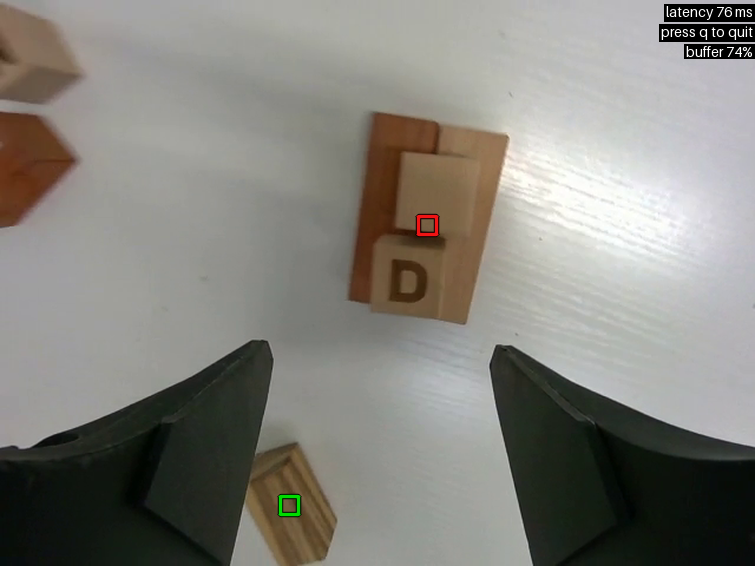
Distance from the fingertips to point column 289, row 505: 14.6 cm.
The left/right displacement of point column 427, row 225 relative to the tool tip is 2.0 cm to the right.
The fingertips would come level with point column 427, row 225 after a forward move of 5.8 cm.
